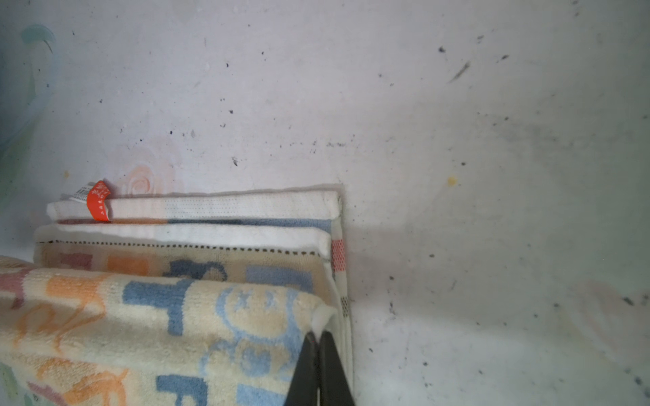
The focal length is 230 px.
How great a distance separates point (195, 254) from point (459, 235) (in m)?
0.156

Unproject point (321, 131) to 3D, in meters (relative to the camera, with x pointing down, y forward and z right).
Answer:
(-0.045, 0.132, 0.002)

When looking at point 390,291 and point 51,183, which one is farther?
point 51,183

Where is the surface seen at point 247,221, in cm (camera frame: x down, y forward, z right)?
(0.4, 14.6, -4.6)

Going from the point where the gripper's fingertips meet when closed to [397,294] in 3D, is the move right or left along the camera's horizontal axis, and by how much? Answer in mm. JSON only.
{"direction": "right", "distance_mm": 43}

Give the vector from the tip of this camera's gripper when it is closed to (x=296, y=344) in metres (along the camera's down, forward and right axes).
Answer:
(0.005, 0.011, -0.009)

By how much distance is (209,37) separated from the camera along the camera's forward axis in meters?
0.153

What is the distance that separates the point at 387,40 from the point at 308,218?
0.099 meters

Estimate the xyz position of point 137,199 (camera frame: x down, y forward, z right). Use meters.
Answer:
(-0.011, 0.170, -0.136)

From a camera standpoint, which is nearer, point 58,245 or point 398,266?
point 398,266

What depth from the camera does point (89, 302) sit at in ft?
0.445

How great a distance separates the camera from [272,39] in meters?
0.140

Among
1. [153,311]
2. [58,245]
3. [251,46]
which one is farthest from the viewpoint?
[58,245]

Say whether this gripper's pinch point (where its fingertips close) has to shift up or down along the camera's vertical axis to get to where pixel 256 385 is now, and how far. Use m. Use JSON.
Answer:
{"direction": "down", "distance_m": 0.026}

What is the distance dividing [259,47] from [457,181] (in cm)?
13.7

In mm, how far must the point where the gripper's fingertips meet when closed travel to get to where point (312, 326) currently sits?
8

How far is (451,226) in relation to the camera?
0.114m

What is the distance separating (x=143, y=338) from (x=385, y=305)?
5.19 inches

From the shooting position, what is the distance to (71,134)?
195 mm

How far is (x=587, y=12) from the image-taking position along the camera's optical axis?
0.098m

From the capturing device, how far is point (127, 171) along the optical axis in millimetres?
176

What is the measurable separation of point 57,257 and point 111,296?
114mm

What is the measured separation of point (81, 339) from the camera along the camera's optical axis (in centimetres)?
12.8

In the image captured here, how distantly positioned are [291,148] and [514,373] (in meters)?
0.156

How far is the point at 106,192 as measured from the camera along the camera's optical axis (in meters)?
0.175

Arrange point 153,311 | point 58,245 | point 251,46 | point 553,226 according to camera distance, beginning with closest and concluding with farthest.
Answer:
point 553,226 < point 153,311 < point 251,46 < point 58,245

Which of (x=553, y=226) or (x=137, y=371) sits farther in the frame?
(x=137, y=371)
